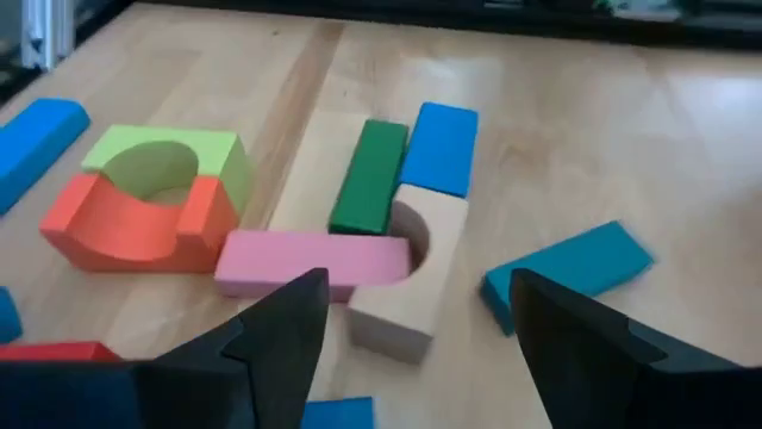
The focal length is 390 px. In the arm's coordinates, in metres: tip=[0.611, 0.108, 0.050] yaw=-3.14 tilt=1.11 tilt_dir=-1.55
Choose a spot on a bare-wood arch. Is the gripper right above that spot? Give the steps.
Bare-wood arch: at (410, 286)
Where the gripper would land: (418, 315)
Error right in the picture ≈ -0.002 m
Error up in the picture ≈ 0.010 m
Picture right, in the arm's axes = (cos(yaw), sin(yaw)) = (cos(-3.14), sin(-3.14)) = (-1.000, -0.002)
Picture up, in the arm's axes = (-sin(yaw), cos(yaw)) = (0.002, -1.000)
Move = error right × picture right + error up × picture up = -0.002 × (-1.000, -0.002) + 0.010 × (0.002, -1.000) = (0.002, -0.010) m
New position = tip + move = (0.611, 0.108) + (0.002, -0.010) = (0.613, 0.098) m
Distance to move = √(0.002² + (-0.010)²) = 0.010 m
Lined up (within 0.02 m)? 0.010 < 0.02, so yes
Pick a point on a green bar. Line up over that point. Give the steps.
Green bar: at (370, 176)
Where the gripper would land: (418, 315)
Error right in the picture ≈ -0.018 m
Error up in the picture ≈ 0.075 m
Picture right, in the arm's axes = (cos(yaw), sin(yaw)) = (cos(-3.14), sin(-3.14)) = (-1.000, -0.002)
Picture up, in the arm's axes = (-sin(yaw), cos(yaw)) = (0.002, -1.000)
Move = error right × picture right + error up × picture up = -0.018 × (-1.000, -0.002) + 0.075 × (0.002, -1.000) = (0.018, -0.075) m
New position = tip + move = (0.611, 0.108) + (0.018, -0.075) = (0.629, 0.033) m
Distance to move = √(0.018² + (-0.075)²) = 0.077 m
Lined up to begin with (within 0.02 m)? 0.077 ≥ 0.02, so no
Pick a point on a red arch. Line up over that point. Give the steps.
Red arch: at (125, 227)
Where the gripper would land: (418, 315)
Error right in the picture ≈ -0.119 m
Error up in the picture ≈ 0.043 m
Picture right, in the arm's axes = (cos(yaw), sin(yaw)) = (cos(-3.14), sin(-3.14)) = (-1.000, -0.002)
Picture up, in the arm's axes = (-sin(yaw), cos(yaw)) = (0.002, -1.000)
Move = error right × picture right + error up × picture up = -0.119 × (-1.000, -0.002) + 0.043 × (0.002, -1.000) = (0.119, -0.043) m
New position = tip + move = (0.611, 0.108) + (0.119, -0.043) = (0.730, 0.065) m
Distance to move = √(0.119² + (-0.043)²) = 0.127 m
Lined up to begin with (within 0.02 m)? 0.127 ≥ 0.02, so no
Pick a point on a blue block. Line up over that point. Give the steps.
Blue block: at (441, 145)
Where the gripper would land: (418, 315)
Error right in the picture ≈ 0.015 m
Error up in the picture ≈ 0.084 m
Picture right, in the arm's axes = (cos(yaw), sin(yaw)) = (cos(-3.14), sin(-3.14)) = (-1.000, -0.002)
Picture up, in the arm's axes = (-sin(yaw), cos(yaw)) = (0.002, -1.000)
Move = error right × picture right + error up × picture up = 0.015 × (-1.000, -0.002) + 0.084 × (0.002, -1.000) = (-0.015, -0.084) m
New position = tip + move = (0.611, 0.108) + (-0.015, -0.084) = (0.596, 0.024) m
Distance to move = √((-0.015)² + (-0.084)²) = 0.085 m
Lined up to begin with (within 0.02 m)? 0.085 ≥ 0.02, so no
